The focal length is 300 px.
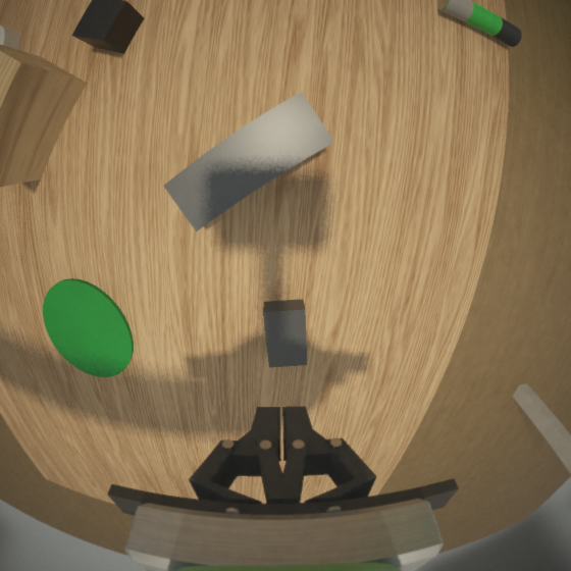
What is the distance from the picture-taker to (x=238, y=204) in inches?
6.94

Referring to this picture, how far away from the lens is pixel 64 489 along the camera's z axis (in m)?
1.573

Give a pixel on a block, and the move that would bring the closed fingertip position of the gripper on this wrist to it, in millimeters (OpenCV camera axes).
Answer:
[286, 332], offset (2, -33, 61)

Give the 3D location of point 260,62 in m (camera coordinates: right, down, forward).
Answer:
(-0.015, -0.133, 0.142)

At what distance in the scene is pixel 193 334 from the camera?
8.31 inches

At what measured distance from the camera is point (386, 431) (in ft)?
0.862

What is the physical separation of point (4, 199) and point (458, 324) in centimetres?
39.4

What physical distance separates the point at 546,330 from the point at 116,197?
5.487 feet

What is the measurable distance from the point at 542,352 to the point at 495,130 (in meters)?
1.586

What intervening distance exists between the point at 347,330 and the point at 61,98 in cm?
25.8

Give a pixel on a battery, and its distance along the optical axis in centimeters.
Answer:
[482,19], 11.0 centimeters

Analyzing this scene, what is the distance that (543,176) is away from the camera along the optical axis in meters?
0.778

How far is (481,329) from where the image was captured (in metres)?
1.020

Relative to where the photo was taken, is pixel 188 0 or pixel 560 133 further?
pixel 560 133

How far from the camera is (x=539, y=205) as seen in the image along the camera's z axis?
82.2 centimetres

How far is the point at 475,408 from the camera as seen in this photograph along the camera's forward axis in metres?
1.212

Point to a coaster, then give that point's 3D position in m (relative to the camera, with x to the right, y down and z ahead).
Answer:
[88, 327], at (-0.160, 0.034, 0.203)

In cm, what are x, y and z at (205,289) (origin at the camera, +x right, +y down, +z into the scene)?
(-5.4, 0.2, 19.7)

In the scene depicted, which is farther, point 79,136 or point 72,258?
point 72,258
